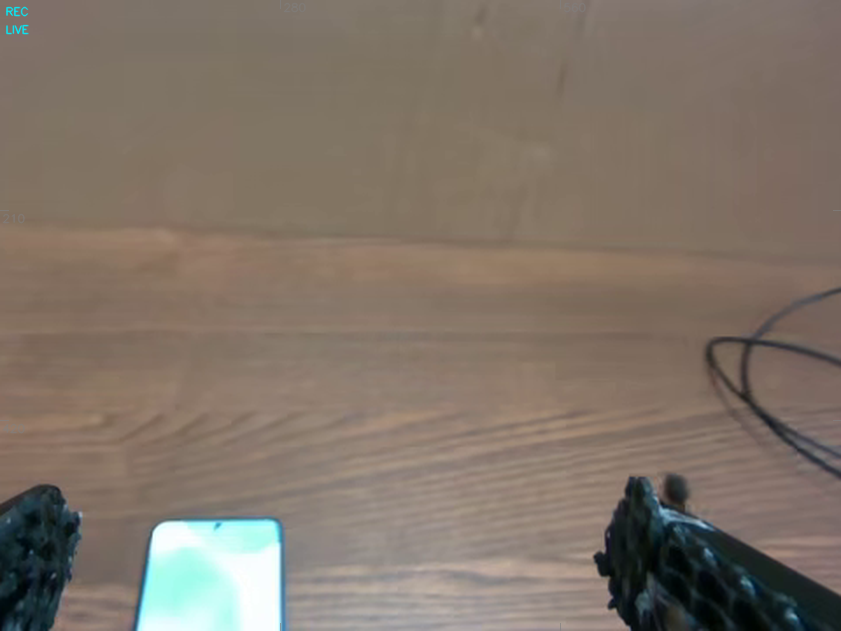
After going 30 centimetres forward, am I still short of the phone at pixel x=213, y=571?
no
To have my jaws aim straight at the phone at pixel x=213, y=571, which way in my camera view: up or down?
down
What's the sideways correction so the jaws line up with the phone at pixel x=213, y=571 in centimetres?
left by 7.4
